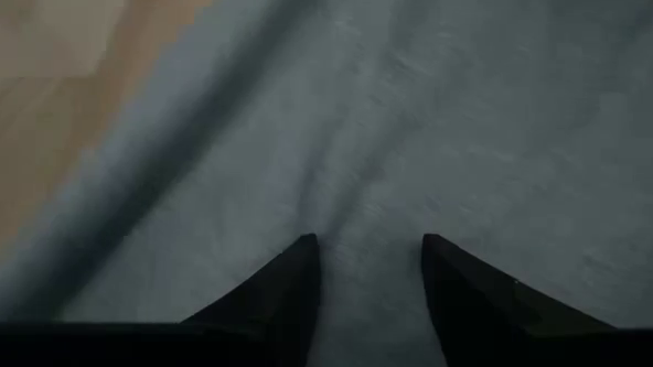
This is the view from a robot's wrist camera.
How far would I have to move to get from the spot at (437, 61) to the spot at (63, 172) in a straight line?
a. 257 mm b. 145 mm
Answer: b
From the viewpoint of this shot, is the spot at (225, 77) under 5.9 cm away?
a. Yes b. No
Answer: b
